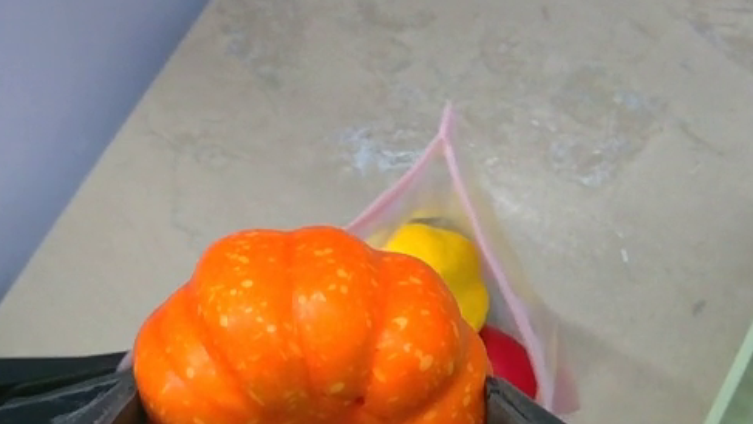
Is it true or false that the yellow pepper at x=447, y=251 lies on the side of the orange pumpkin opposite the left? true
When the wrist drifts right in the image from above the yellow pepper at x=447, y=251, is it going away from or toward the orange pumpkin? away from
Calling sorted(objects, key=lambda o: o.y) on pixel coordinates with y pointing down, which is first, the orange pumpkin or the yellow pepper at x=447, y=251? the yellow pepper
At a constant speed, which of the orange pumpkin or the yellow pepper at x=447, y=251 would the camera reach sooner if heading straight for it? the orange pumpkin
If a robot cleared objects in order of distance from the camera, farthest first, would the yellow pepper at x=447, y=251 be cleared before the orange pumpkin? yes
